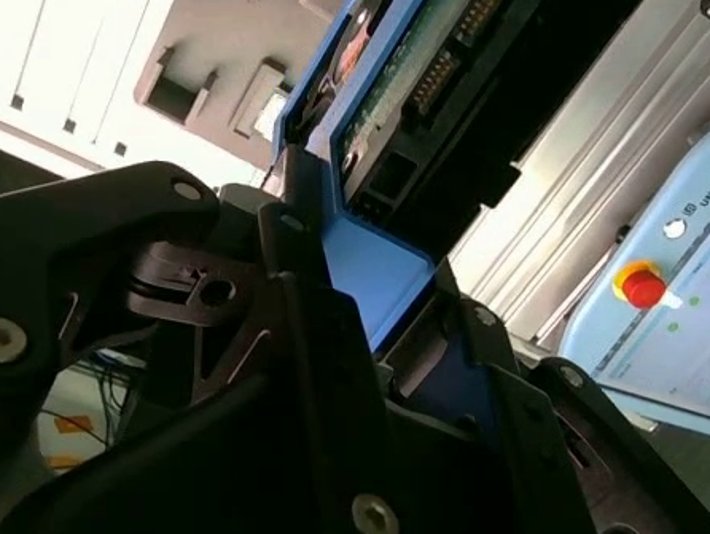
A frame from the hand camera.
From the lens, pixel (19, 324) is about 2.7 inches away.
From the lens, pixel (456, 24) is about 4.7 inches away.
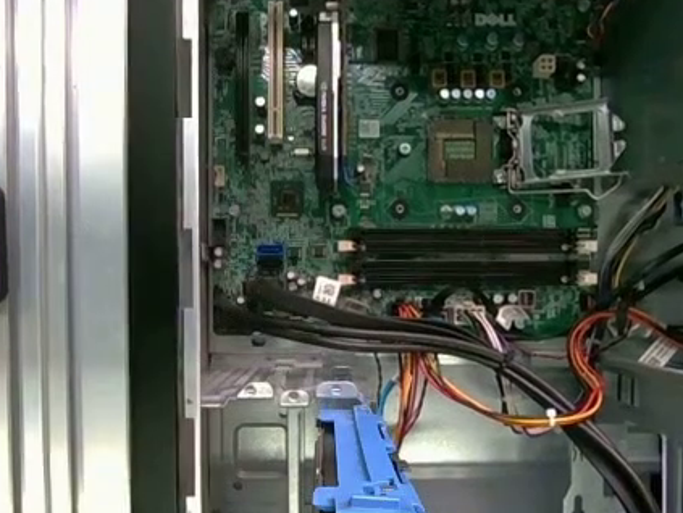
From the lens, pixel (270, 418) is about 16.3 inches away.
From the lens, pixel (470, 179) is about 16.1 inches away.
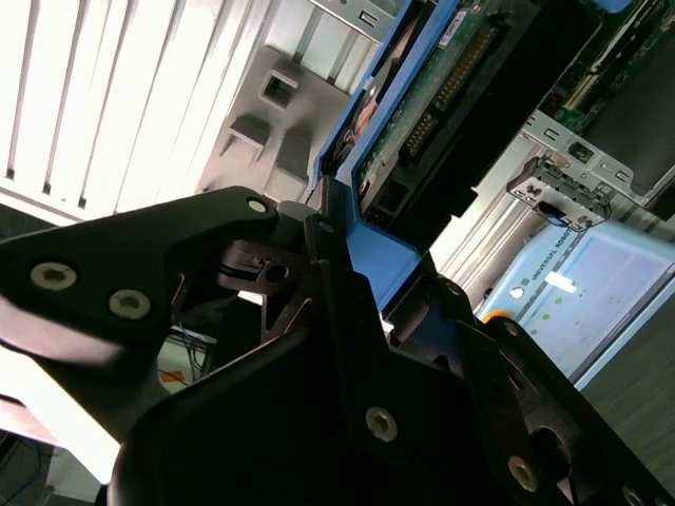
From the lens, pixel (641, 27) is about 15.3 inches away.
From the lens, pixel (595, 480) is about 3.4 inches away.
